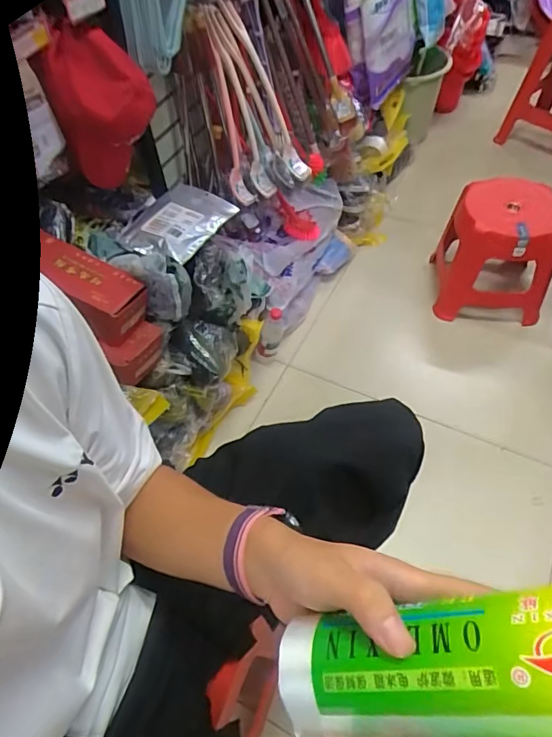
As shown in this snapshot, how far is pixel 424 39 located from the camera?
64.64 inches

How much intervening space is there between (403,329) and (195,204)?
2.667 feet

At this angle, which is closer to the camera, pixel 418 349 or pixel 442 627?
pixel 442 627

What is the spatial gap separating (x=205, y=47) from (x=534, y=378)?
1255mm

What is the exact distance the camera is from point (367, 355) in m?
1.59

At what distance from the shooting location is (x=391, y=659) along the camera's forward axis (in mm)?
223

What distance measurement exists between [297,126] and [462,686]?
1554 mm

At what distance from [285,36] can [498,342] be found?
1064 millimetres

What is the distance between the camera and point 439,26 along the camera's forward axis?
5.329 feet

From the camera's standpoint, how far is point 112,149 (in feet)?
2.97

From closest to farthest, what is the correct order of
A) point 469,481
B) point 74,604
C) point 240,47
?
point 74,604 → point 240,47 → point 469,481

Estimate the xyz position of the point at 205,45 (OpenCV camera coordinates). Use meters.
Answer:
(-0.154, -0.710, 1.044)

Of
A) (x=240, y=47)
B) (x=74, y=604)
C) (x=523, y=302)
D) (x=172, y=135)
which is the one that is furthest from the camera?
(x=523, y=302)

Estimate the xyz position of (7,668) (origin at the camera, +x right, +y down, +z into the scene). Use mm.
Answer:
(-154, 172, 273)

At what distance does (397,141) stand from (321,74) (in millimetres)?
581

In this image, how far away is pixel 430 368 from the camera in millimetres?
1520

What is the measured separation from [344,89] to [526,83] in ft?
4.12

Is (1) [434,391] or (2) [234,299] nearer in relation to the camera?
(2) [234,299]

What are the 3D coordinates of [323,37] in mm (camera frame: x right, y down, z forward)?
(120, -829, 1192)

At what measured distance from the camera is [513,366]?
146.8 cm

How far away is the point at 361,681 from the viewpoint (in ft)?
0.74

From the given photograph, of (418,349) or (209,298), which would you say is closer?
(209,298)

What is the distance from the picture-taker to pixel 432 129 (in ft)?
7.22
